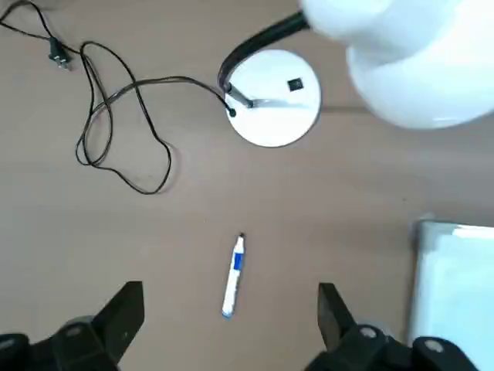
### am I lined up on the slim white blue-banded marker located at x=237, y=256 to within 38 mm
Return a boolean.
false

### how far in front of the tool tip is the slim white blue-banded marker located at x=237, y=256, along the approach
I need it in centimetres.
29.3 cm from the fingertips.

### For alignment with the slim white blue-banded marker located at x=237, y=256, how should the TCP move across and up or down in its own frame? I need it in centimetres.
It's 1.3 cm to the left and 9.0 cm down.

